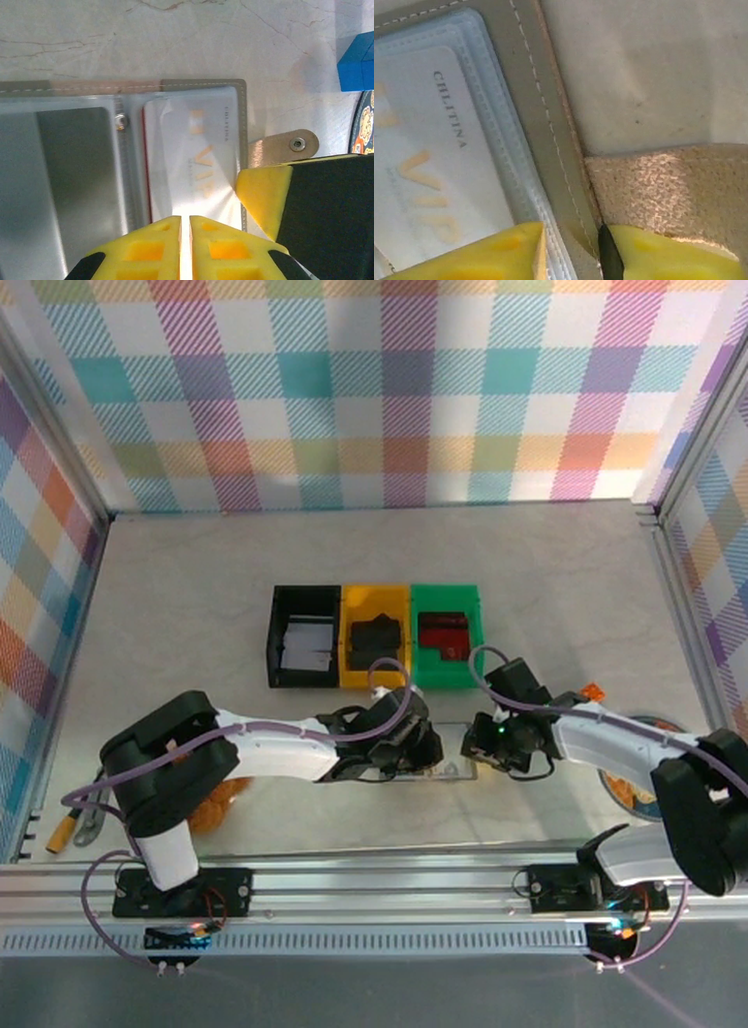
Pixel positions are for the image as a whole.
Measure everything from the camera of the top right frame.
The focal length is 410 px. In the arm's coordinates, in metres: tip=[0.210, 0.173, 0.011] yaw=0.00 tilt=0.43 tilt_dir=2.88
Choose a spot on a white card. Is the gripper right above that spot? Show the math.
White card: pixel (401, 151)
Going straight down, the gripper lands at: (578, 243)
Offset right in the image ≈ -0.047 m
Offset up in the image ≈ 0.016 m
Image right, in the arm's axes = (cos(yaw), sin(yaw)) = (cos(0.00), sin(0.00)) = (1.000, 0.000)
Image up, in the arm's axes = (-sin(yaw), cos(yaw)) = (0.000, 1.000)
Move = offset right × image right + offset up × image up = -0.047 × (1.000, 0.000) + 0.016 × (0.000, 1.000) = (-0.047, 0.016) m
New position = tip + move = (0.210, 0.173) + (-0.047, 0.016) = (0.163, 0.189) m
Length of the move = √((-0.047)² + 0.016²) = 0.050 m
Lined up (within 0.02 m)? 0.050 ≥ 0.02, so no
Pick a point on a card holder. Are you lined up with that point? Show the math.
Card holder: pixel (551, 120)
Going straight down, the gripper lands at: (578, 243)
Offset right in the image ≈ -0.006 m
Offset up in the image ≈ 0.030 m
Image right, in the arm's axes = (cos(yaw), sin(yaw)) = (cos(0.00), sin(0.00)) = (1.000, 0.000)
Image up, in the arm's axes = (-sin(yaw), cos(yaw)) = (0.000, 1.000)
Move = offset right × image right + offset up × image up = -0.006 × (1.000, 0.000) + 0.030 × (0.000, 1.000) = (-0.006, 0.030) m
New position = tip + move = (0.210, 0.173) + (-0.006, 0.030) = (0.204, 0.203) m
Length of the move = √((-0.006)² + 0.030²) = 0.031 m
Lined up (within 0.02 m)? 0.031 ≥ 0.02, so no
